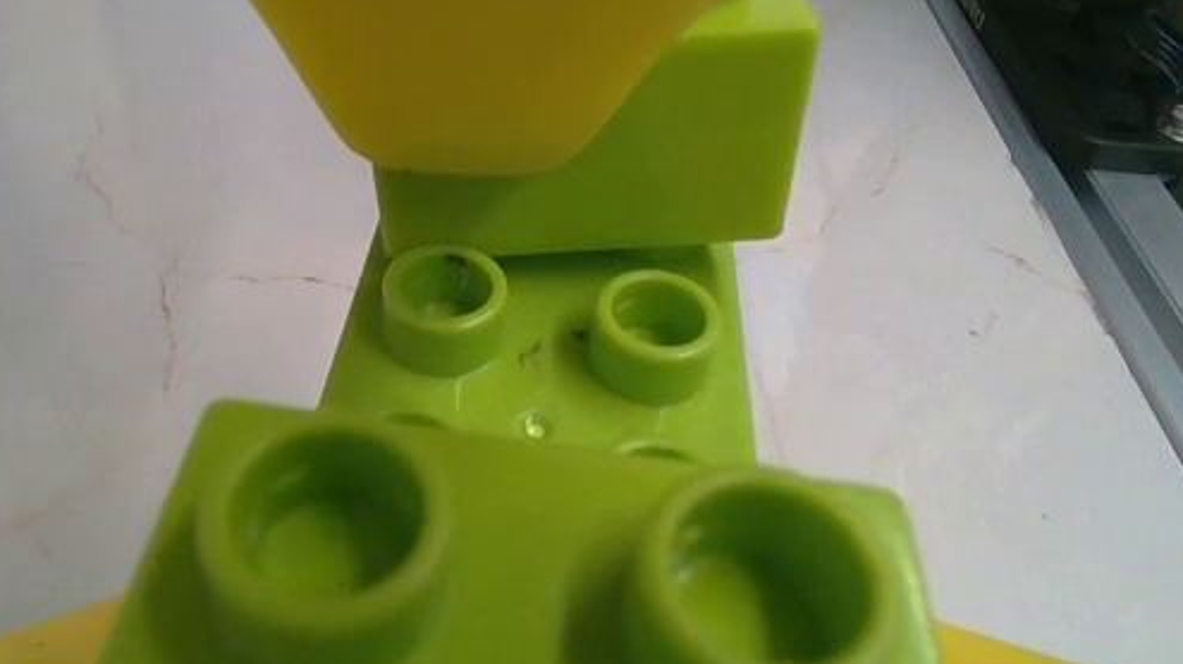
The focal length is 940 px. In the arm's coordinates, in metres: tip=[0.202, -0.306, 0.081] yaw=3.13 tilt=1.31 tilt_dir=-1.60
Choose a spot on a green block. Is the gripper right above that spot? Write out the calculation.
Green block: pixel (660, 137)
Where the gripper would land: (485, 606)
Gap right in the picture ≈ 0.011 m
Gap up in the picture ≈ 0.008 m
Picture right, in the arm's axes = (cos(yaw), sin(yaw)) = (cos(3.13), sin(3.13)) = (-1.000, 0.012)
Picture up, in the arm's axes = (-sin(yaw), cos(yaw)) = (-0.012, -1.000)
Move = gap right × picture right + gap up × picture up = 0.011 × (-1.000, 0.012) + 0.008 × (-0.012, -1.000) = (-0.011, -0.008) m
Target = tip + move = (0.202, -0.306) + (-0.011, -0.008) = (0.191, -0.314) m
Distance to move = √((-0.011)² + (-0.008)²) = 0.014 m
Lined up (within 0.02 m)? 0.014 < 0.02, so yes
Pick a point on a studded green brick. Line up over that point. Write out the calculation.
Studded green brick: pixel (515, 641)
Where the gripper would land: (485, 606)
Gap right in the picture ≈ 0.000 m
Gap up in the picture ≈ -0.026 m
Picture right, in the arm's axes = (cos(yaw), sin(yaw)) = (cos(3.13), sin(3.13)) = (-1.000, 0.012)
Picture up, in the arm's axes = (-sin(yaw), cos(yaw)) = (-0.012, -1.000)
Move = gap right × picture right + gap up × picture up = 0.000 × (-1.000, 0.012) + (-0.026) × (-0.012, -1.000) = (0.000, 0.026) m
Target = tip + move = (0.202, -0.306) + (0.000, 0.026) = (0.202, -0.280) m
Distance to move = √(0.000² + 0.026²) = 0.026 m
Lined up to begin with (within 0.02 m)? 0.026 ≥ 0.02, so no
